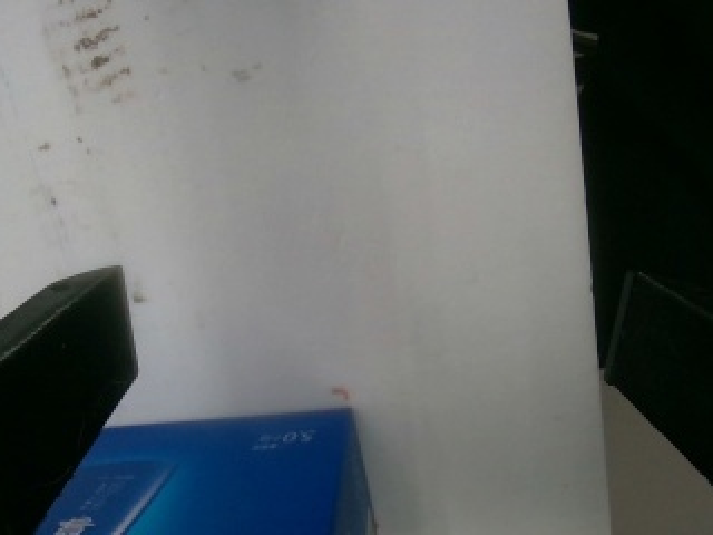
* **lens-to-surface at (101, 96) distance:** 26.0 centimeters
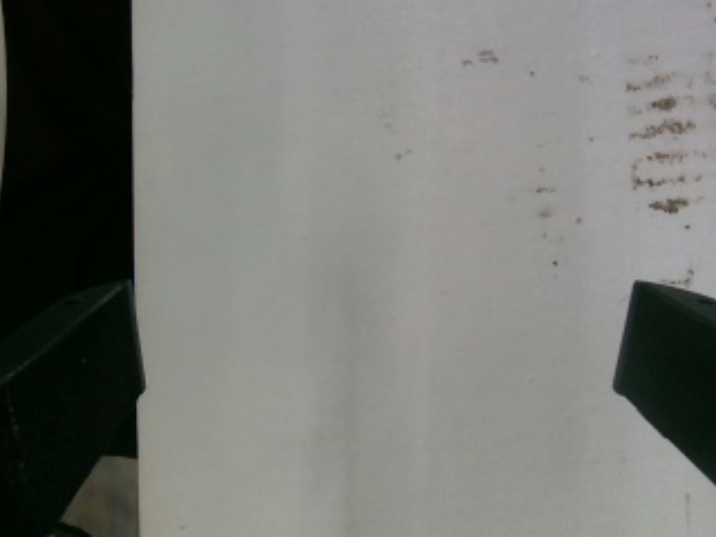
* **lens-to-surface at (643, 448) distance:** 21.5 centimeters
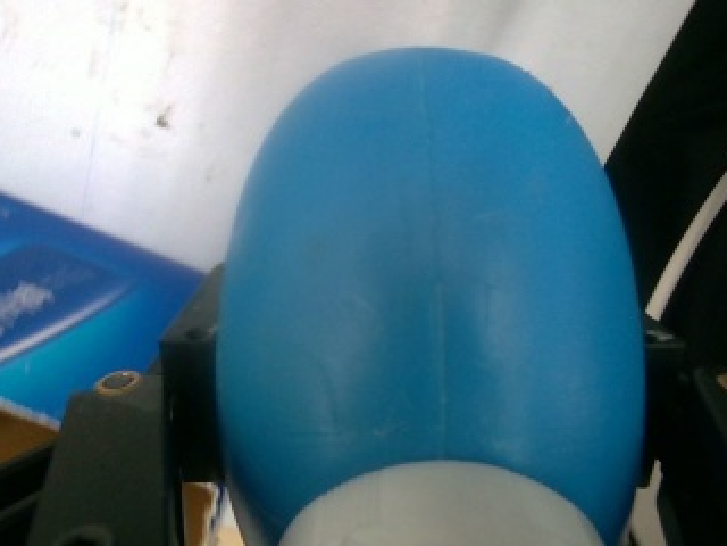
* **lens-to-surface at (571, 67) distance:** 27.6 centimeters
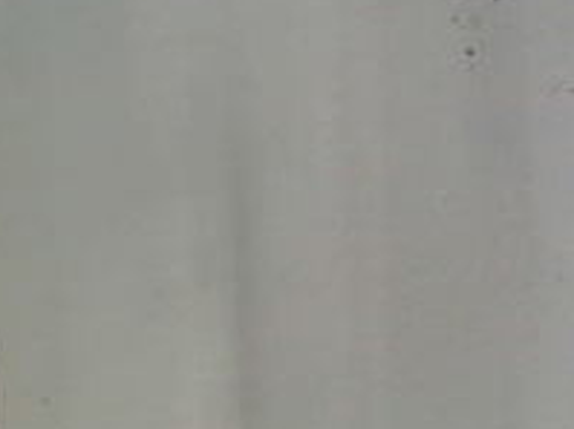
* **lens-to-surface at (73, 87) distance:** 21.9 centimeters
